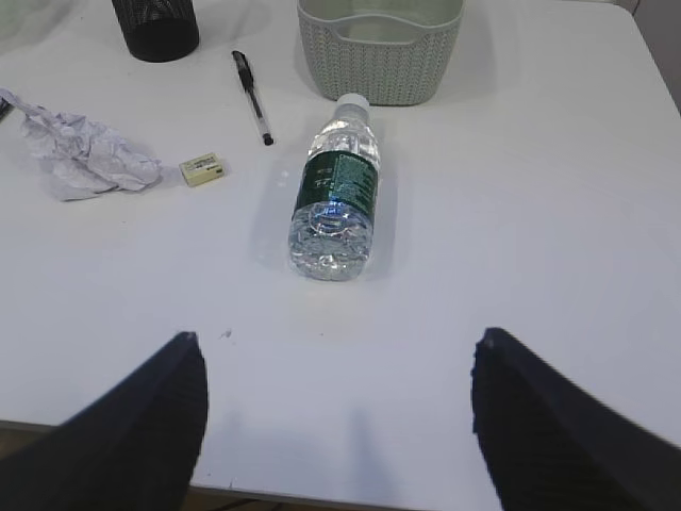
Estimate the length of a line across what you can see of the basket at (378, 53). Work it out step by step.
True span ≈ 13.5 cm
Opposite edges: (304, 53), (451, 53)
Span in the image = 451 - 304 = 147 px
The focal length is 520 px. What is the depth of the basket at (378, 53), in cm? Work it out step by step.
Distance = focal length * true span / span in the image = 520 * 13.5 / 147 = 47.8 cm
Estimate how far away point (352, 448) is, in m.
0.319
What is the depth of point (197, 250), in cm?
41.2
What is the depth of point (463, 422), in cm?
32.8
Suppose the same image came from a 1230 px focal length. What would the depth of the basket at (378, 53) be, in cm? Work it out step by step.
Distance = focal length * true span / span in the image = 1230 * 13.5 / 147 = 113.0 cm
